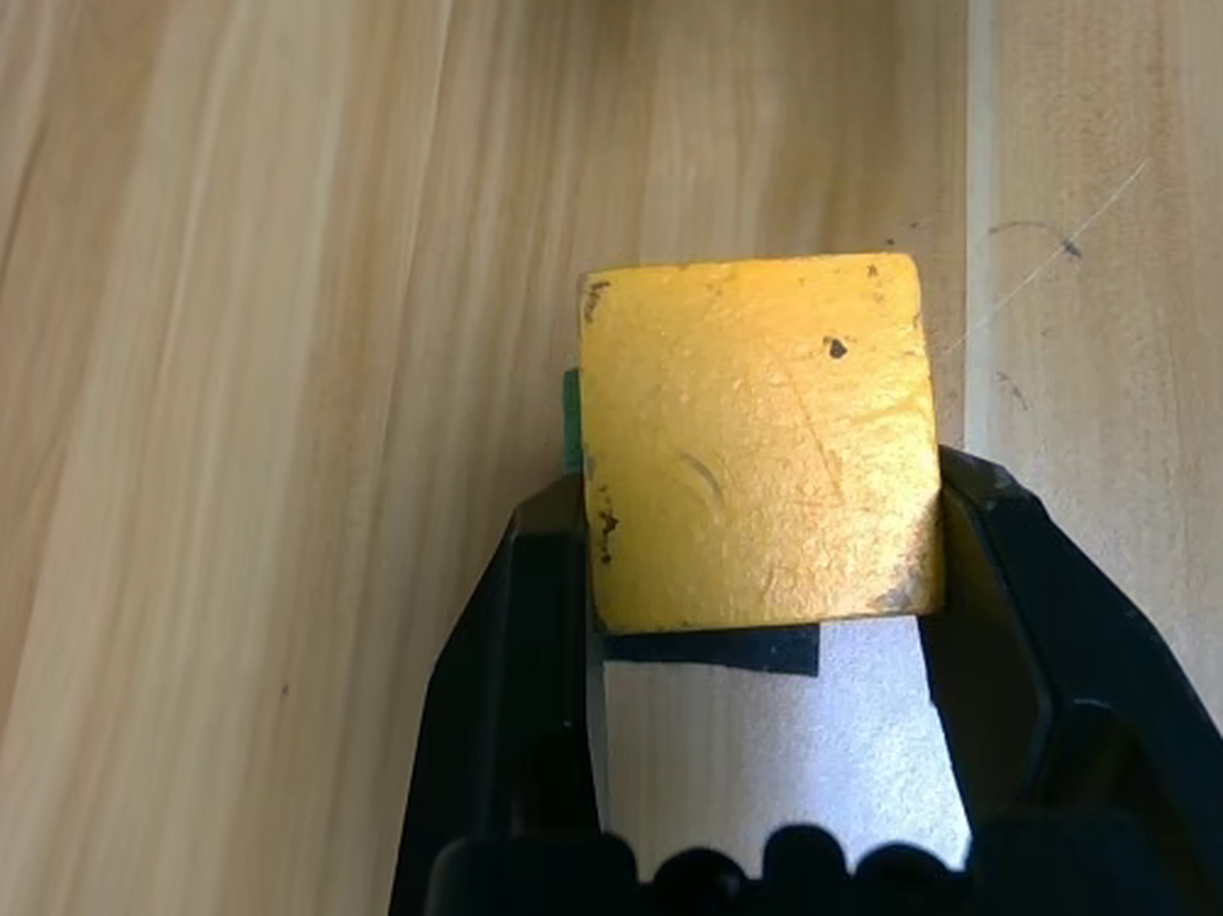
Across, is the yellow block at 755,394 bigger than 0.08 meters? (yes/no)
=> No.
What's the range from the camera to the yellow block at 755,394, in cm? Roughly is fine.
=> 11
